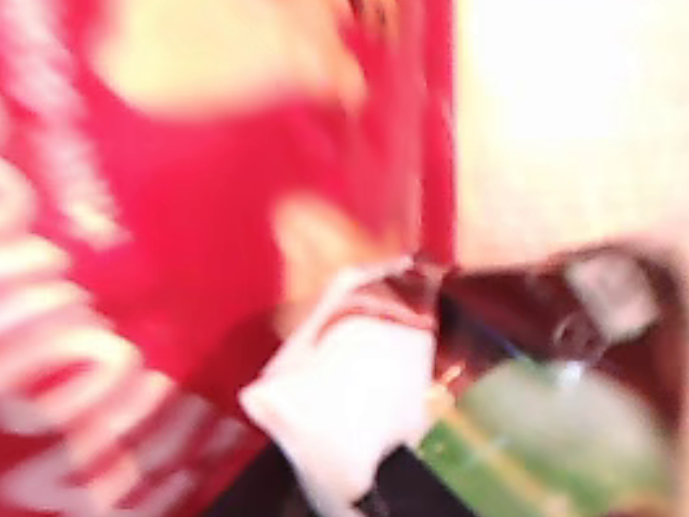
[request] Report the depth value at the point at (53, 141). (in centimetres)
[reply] 13.5 cm
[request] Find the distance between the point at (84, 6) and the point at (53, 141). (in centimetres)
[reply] 1.6 cm
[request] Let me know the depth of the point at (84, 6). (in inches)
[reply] 5.3 in
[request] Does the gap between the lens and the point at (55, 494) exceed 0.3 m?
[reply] nope
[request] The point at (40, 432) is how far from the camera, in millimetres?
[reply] 134 mm
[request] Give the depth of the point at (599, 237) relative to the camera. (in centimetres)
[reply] 19.0 cm
